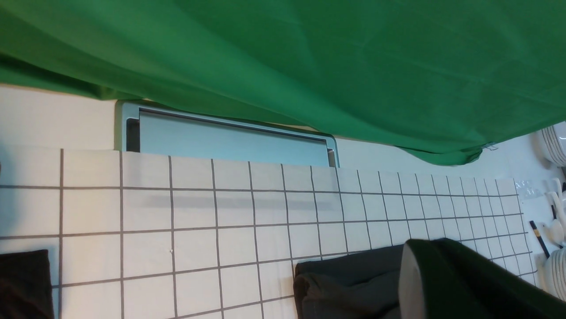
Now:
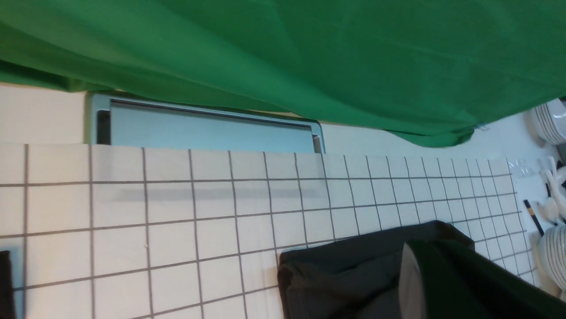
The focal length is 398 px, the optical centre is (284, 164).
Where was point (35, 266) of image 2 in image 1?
[69, 266]
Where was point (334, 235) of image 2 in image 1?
[347, 249]
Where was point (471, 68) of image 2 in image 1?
[483, 89]
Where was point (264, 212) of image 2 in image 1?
[281, 223]
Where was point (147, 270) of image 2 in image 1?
[172, 274]
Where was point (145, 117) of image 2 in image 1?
[173, 127]
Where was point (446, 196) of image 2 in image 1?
[455, 215]
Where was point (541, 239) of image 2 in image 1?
[547, 261]
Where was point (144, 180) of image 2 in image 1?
[170, 188]
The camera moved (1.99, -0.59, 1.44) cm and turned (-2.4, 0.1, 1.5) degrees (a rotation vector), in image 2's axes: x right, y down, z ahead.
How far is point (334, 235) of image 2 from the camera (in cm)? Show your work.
Same point in image 1: (347, 249)
Lens distortion: small
Corrected for the turn = (347, 249) rotated by (2.4, -0.1, -1.5) degrees = (348, 230)
Parallax in x = 348 - 334 = 14 px
Pixels from centre = 348 - 284 = 64 px
Depth = (focal length * move right - pixels from centre * move ahead) / parallax = (398 * 1.99 - 64 * 1.44) / 14 = (792.02 - 92.16) / 14 = 699.86 / 14 = 50.0 cm
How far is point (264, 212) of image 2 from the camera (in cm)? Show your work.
Same point in image 1: (281, 223)
Lens distortion: small
Corrected for the turn = (281, 223) rotated by (2.4, -0.1, -1.5) degrees = (282, 206)
Parallax in x = 282 - 264 = 18 px
Pixels from centre = 282 - 284 = -2 px
Depth = (focal length * move right - pixels from centre * move ahead) / parallax = (398 * 1.99 - (-2) * 1.44) / 18 = (792.02 - (-2.88)) / 18 = 794.9 / 18 = 44.2 cm
